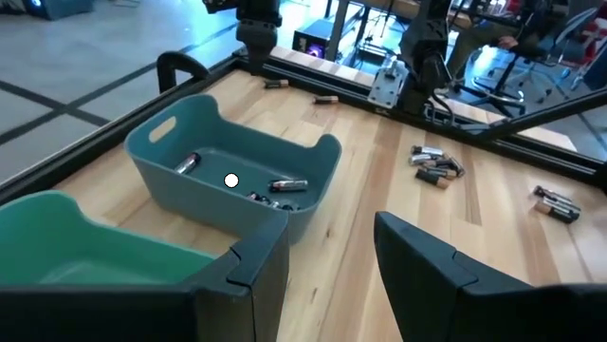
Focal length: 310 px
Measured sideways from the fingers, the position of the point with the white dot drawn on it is 11 centimetres left.
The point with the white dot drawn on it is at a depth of 39 centimetres.
